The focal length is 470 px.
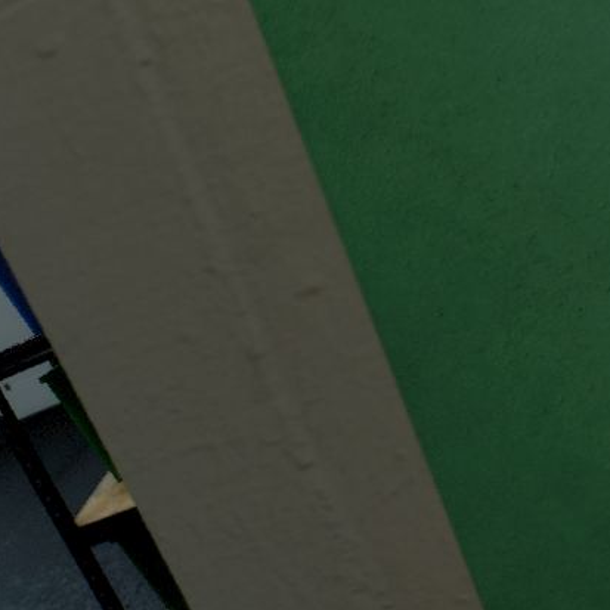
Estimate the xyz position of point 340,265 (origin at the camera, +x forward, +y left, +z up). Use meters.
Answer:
(0.30, -0.02, 0.02)

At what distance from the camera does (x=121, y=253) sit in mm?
289

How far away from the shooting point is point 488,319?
0.60 m

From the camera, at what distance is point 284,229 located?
293 millimetres

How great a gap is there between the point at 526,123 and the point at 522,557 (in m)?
0.55

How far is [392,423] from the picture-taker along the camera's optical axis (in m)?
0.32

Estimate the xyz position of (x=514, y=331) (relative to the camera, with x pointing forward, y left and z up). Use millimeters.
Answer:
(605, -250, -34)

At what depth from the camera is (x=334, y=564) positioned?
335 millimetres

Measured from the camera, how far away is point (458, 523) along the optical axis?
2.12 ft

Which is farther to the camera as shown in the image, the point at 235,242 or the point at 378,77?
the point at 378,77

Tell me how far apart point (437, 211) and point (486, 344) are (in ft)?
0.57

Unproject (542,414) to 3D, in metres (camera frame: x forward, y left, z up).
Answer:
(0.63, -0.29, -0.14)

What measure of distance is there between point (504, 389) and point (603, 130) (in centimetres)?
31

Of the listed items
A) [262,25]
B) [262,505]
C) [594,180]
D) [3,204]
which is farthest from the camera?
[594,180]

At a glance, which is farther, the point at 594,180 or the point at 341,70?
the point at 594,180

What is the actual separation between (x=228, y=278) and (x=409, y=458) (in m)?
0.17

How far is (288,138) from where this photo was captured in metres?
0.28

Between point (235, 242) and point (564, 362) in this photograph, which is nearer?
point (235, 242)

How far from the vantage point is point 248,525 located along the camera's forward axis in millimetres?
326

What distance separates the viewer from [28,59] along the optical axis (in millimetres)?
268

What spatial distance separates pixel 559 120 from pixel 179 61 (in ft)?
1.51

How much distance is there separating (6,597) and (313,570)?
2.40 m

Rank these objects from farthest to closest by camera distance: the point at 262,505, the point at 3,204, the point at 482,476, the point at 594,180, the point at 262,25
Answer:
the point at 482,476 > the point at 594,180 > the point at 262,25 > the point at 262,505 > the point at 3,204
